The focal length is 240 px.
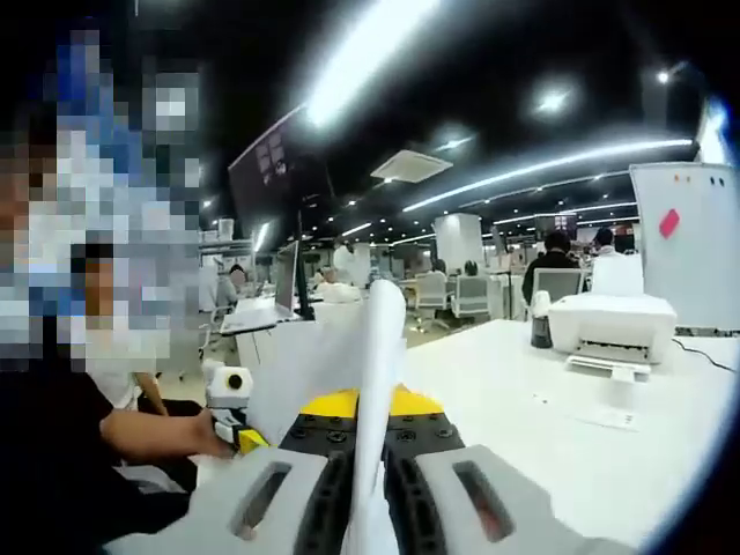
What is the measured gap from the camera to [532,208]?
4789 millimetres

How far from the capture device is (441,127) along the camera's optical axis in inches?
99.73

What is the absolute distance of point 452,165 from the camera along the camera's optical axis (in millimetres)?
3226

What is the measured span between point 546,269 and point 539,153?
9.060 ft

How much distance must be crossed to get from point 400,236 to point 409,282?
1.304 meters

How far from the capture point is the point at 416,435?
2.87 inches

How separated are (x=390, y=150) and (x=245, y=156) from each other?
2.536 m

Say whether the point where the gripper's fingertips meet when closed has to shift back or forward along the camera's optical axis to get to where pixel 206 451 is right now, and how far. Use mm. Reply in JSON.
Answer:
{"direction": "forward", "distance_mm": 115}

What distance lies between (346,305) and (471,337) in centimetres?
139.1

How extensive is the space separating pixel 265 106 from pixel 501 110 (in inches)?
104.35

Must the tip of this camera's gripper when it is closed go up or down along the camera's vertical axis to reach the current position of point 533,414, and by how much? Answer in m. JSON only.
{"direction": "down", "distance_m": 0.187}

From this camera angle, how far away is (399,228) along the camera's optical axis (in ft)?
17.457

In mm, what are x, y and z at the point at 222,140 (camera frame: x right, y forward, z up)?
(-1857, 2254, 1765)

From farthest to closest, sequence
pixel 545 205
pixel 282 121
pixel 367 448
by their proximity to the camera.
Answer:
pixel 545 205, pixel 282 121, pixel 367 448

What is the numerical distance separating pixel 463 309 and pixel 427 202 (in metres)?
2.864

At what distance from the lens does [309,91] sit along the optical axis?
71.76 inches

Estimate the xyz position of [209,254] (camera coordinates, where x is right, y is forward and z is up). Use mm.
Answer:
(-3273, 4159, 537)

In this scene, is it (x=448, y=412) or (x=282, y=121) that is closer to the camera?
(x=448, y=412)

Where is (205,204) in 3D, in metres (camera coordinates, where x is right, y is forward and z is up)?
(-3.246, 3.799, 1.515)

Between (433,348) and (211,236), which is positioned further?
(211,236)

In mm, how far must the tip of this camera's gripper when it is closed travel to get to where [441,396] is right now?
414

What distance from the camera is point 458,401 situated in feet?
1.416

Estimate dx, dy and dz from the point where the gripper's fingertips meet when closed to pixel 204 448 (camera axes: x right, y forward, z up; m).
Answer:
(-0.268, 0.113, -0.202)

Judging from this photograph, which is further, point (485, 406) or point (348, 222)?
point (348, 222)

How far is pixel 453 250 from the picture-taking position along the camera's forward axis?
5125mm

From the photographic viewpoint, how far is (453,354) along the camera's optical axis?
0.705 meters

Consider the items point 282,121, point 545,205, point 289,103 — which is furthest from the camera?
point 545,205
